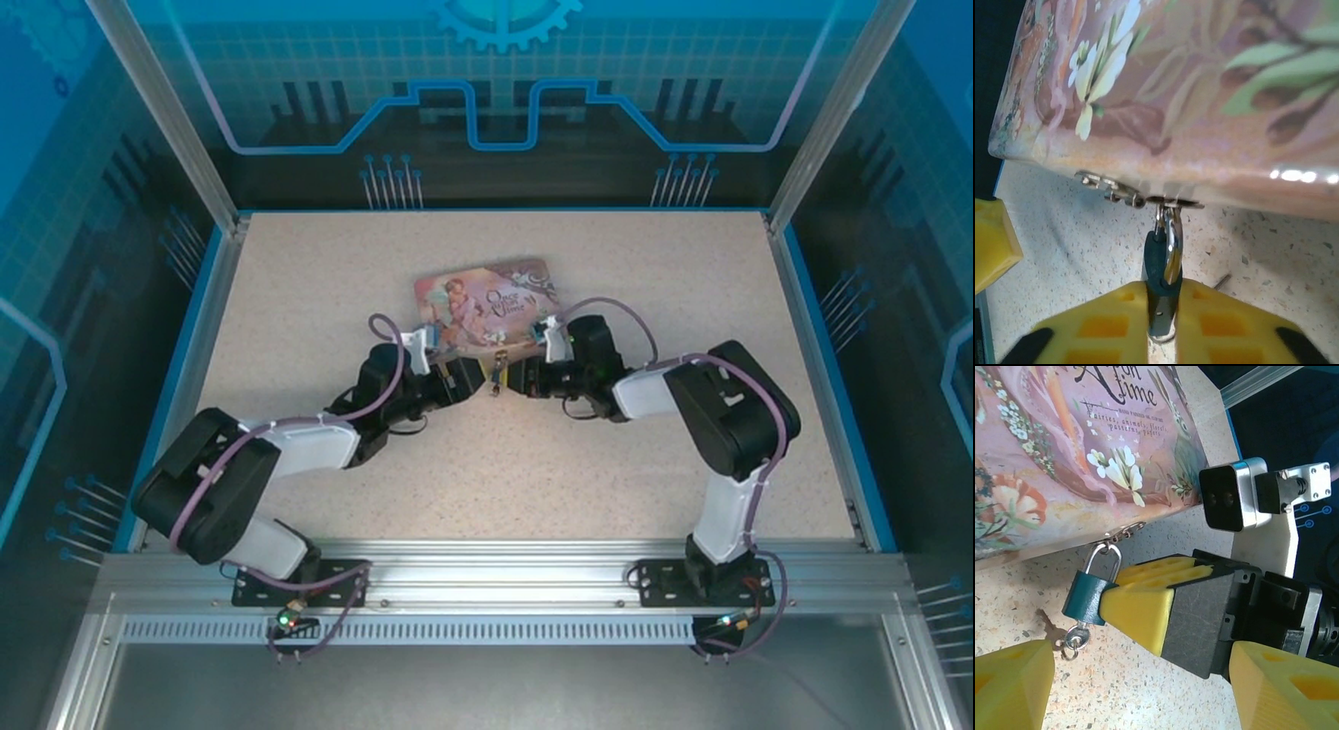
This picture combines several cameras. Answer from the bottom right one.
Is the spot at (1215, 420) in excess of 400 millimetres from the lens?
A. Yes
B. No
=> A.
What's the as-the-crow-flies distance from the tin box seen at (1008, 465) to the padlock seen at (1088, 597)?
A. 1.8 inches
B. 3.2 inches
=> B.
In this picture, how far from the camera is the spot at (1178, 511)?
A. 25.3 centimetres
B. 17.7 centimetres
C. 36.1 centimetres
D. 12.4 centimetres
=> B.
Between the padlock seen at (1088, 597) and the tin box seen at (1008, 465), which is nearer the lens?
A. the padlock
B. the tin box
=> B.
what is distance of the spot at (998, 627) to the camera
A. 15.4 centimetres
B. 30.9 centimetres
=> A.
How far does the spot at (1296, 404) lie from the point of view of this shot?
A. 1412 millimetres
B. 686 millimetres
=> B.
